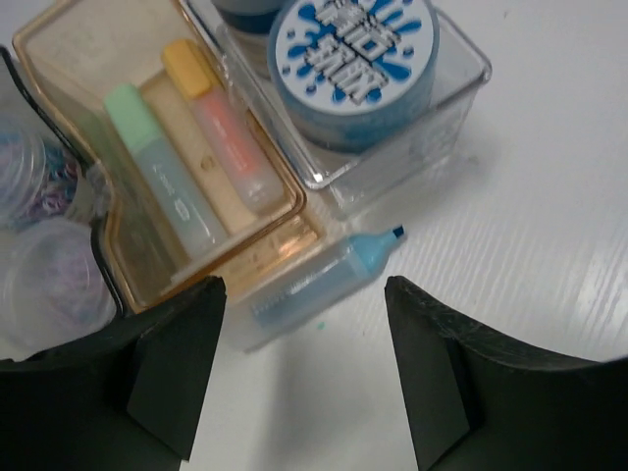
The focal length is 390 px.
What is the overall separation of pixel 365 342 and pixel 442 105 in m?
0.116

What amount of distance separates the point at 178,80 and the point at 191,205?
2.95 inches

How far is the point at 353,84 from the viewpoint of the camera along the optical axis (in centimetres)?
13.0

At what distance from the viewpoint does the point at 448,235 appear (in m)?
0.194

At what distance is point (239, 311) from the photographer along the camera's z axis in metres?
0.208

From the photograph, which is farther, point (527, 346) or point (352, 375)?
point (352, 375)

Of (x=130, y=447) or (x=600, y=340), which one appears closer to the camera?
(x=130, y=447)

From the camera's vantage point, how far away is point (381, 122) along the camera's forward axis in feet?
0.432

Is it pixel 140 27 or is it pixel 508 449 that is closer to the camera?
pixel 508 449

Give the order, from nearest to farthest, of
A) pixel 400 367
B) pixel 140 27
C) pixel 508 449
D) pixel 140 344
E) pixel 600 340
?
pixel 508 449 → pixel 140 344 → pixel 400 367 → pixel 600 340 → pixel 140 27

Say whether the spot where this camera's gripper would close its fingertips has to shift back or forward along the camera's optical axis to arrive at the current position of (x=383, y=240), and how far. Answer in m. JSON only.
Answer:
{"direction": "forward", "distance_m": 0.040}

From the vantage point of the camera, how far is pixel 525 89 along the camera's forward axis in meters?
0.200

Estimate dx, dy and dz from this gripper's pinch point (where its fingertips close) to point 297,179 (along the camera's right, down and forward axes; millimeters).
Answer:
(-2, -41, 1)

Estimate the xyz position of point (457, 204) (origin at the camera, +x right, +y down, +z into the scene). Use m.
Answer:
(0.072, -0.019, 0.196)

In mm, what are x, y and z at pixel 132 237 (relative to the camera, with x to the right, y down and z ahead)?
(-84, -1, 175)

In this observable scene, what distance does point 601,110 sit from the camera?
0.627 feet

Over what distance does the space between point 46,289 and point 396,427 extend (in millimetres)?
172

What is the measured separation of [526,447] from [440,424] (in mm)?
30

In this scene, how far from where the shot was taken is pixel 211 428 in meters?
0.199

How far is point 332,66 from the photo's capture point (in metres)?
0.134

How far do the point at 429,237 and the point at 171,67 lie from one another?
0.562 ft

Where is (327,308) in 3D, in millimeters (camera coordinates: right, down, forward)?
(5, 35, 199)

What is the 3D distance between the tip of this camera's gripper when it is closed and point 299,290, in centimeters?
4.5

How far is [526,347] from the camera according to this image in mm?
78

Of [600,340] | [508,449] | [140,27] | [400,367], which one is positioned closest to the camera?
[508,449]

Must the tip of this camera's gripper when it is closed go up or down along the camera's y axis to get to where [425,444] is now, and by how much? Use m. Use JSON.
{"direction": "down", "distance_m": 0.035}

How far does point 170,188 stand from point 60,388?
0.157m
